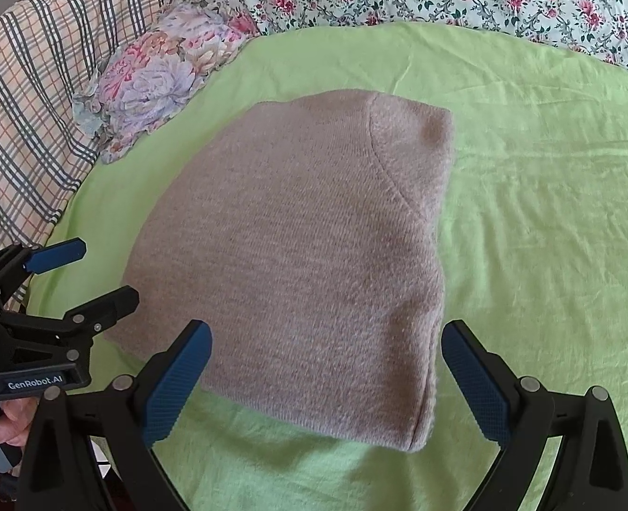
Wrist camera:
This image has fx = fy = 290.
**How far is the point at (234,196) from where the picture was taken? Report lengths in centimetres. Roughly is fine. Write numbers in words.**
nineteen centimetres

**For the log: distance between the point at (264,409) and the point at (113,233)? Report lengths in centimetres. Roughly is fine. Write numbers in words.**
thirty-two centimetres

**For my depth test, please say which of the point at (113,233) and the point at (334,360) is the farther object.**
the point at (113,233)

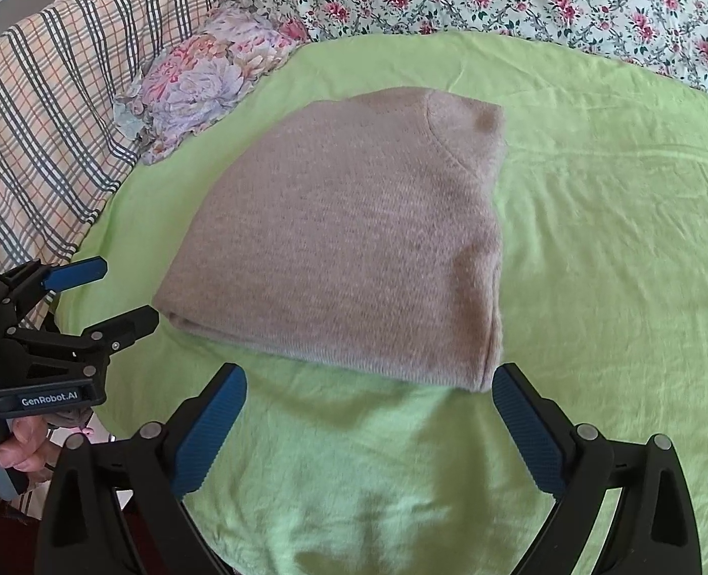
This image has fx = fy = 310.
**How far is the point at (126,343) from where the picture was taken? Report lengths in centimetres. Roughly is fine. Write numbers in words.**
fourteen centimetres

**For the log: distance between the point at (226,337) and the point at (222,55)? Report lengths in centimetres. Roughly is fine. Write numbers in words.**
sixty-two centimetres

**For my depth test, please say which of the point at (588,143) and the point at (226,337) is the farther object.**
the point at (588,143)

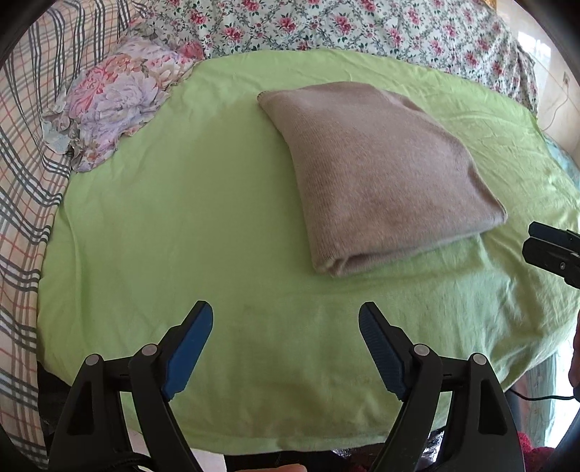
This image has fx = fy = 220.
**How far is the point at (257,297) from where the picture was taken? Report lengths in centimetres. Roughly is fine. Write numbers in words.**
sixteen centimetres

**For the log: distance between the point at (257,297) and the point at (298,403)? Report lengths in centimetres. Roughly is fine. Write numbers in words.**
eight centimetres

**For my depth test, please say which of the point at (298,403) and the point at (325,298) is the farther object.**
the point at (325,298)

